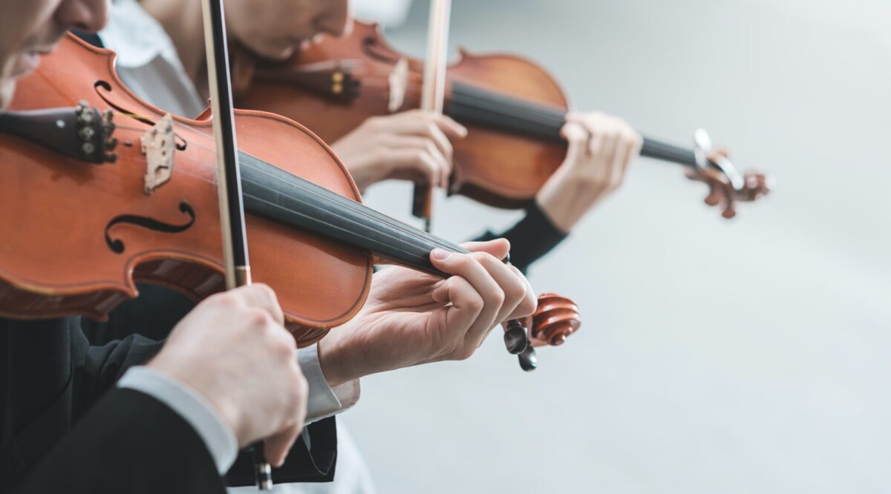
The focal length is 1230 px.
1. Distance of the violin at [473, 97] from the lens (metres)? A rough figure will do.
1.13 m
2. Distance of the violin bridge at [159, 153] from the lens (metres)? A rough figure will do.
0.65 m
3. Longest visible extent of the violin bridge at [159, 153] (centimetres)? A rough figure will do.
4 cm
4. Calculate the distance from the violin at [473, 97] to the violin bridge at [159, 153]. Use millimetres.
522 mm
